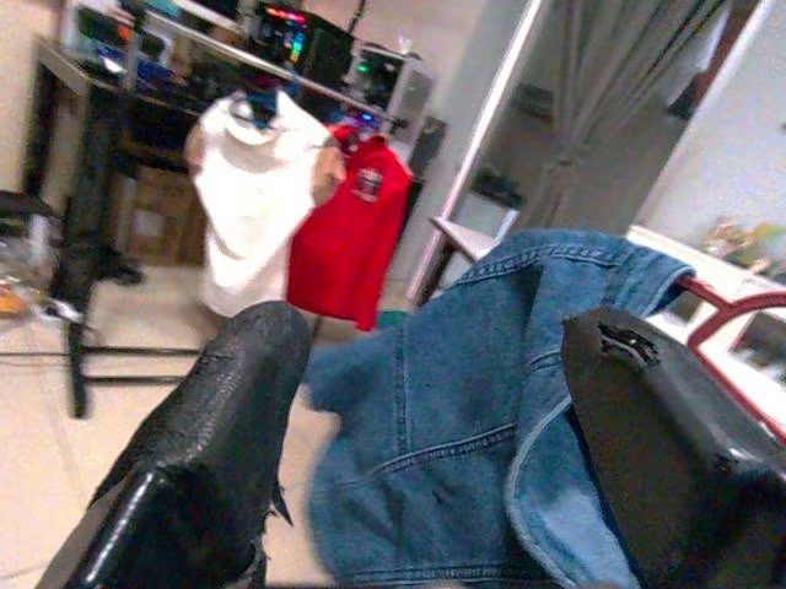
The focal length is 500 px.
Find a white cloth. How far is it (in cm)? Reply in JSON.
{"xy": [252, 187], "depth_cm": 114.7}
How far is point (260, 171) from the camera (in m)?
1.141
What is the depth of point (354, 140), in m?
1.274
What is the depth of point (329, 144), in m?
1.155
